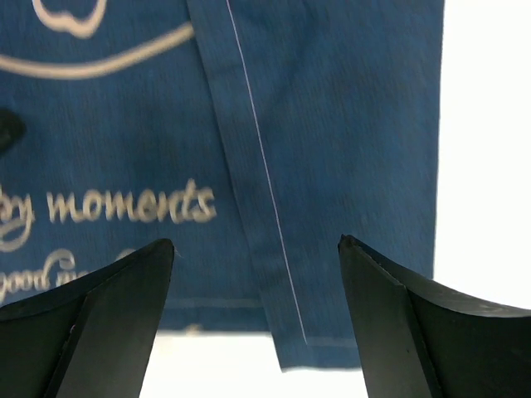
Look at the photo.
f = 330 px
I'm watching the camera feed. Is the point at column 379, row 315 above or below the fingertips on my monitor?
Below
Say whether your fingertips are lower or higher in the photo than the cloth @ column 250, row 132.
Lower
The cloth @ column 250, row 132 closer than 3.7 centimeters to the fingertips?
No
